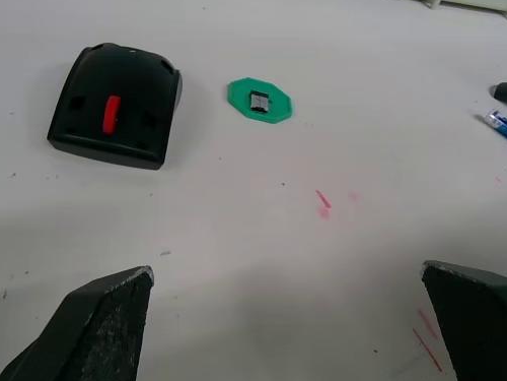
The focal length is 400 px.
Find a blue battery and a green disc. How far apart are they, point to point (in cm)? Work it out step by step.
Blue battery: at (506, 126), depth ≈ 35.6 cm
Green disc: at (258, 100), depth ≈ 26.1 cm
Difference in the image plane ≈ 22.6 cm
Depth difference = 35.6 - 26.1 = 9.5 cm
Total distance = √(difference in the image plane² + depth difference²) = √(22.6² + 9.5²) = 24.5 cm
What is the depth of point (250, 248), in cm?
18.6
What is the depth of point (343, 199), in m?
0.229
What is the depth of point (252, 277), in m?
0.176
